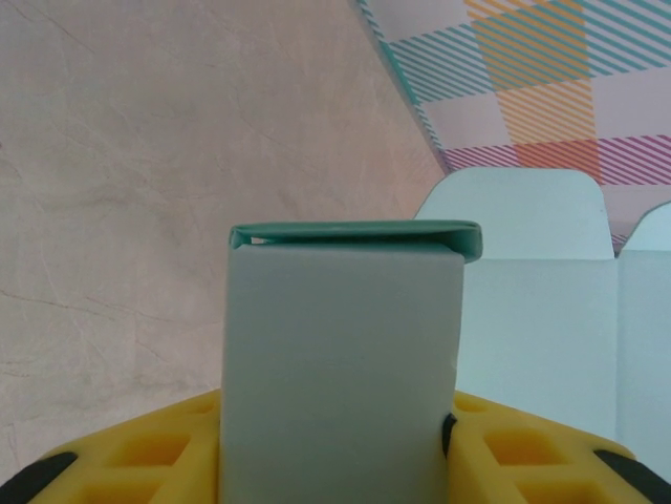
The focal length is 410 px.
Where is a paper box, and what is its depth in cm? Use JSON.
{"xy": [343, 319], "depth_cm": 6.4}
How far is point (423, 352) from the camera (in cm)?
6.6
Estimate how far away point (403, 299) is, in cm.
6.5
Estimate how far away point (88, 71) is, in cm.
20.9
